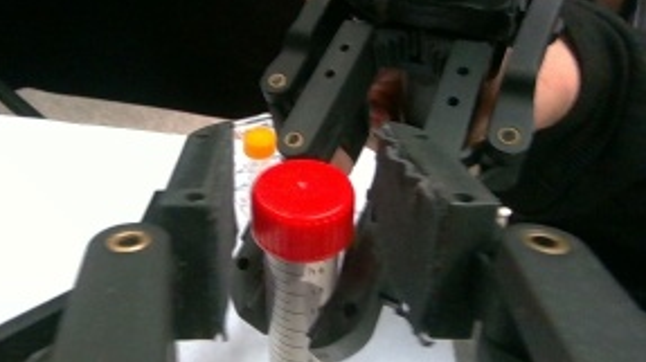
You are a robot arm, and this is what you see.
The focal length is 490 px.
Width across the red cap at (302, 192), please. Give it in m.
0.020 meters.

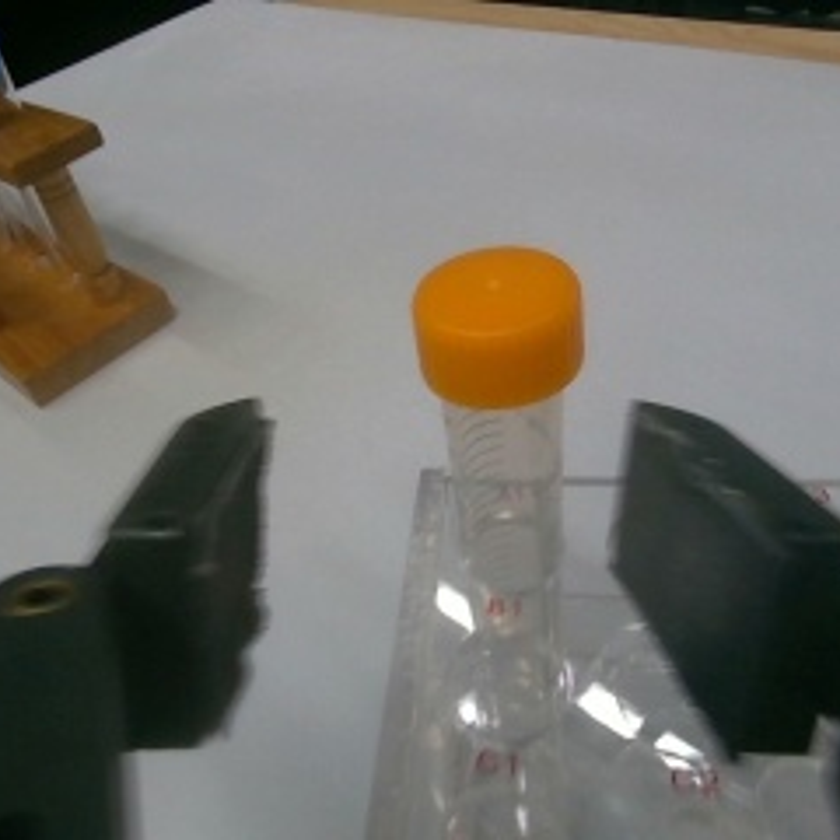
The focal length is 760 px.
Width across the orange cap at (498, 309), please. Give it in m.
0.019 meters.

